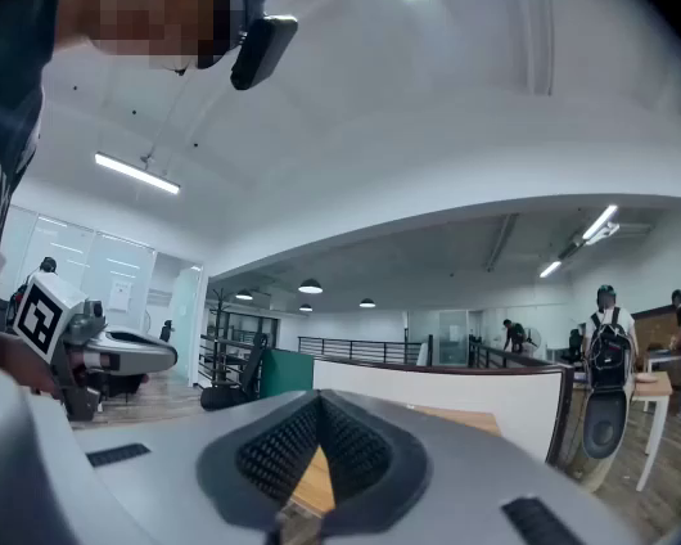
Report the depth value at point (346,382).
Approximately 137.9 centimetres.
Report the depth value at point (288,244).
Approximately 227.0 centimetres.
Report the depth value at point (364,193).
Approximately 190.1 centimetres.
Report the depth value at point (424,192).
Approximately 156.1 centimetres.
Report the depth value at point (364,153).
Approximately 208.4 centimetres.
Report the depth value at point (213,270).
Approximately 326.3 centimetres.
